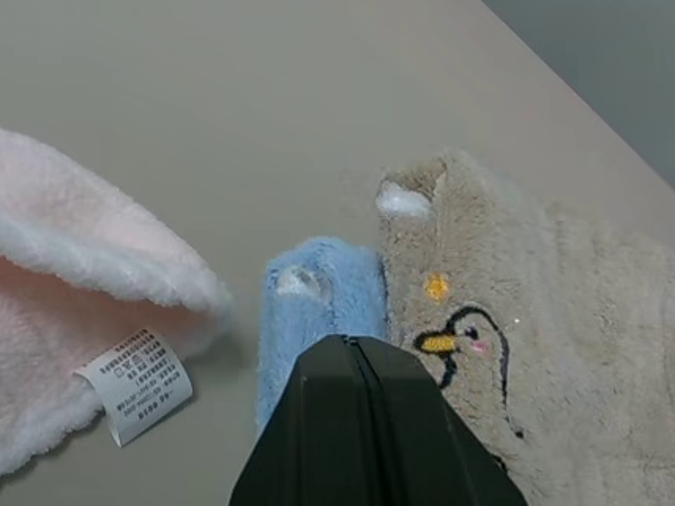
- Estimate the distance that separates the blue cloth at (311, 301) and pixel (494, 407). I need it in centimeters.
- Around 4.8 cm.
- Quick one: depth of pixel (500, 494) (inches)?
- Around 2.6 in.
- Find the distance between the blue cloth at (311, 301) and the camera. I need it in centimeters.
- Around 14.5 cm.
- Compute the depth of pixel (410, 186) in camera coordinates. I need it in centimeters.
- Around 15.3 cm.
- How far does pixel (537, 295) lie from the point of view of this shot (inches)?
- Around 5.9 in.
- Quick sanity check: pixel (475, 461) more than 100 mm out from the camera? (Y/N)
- N.
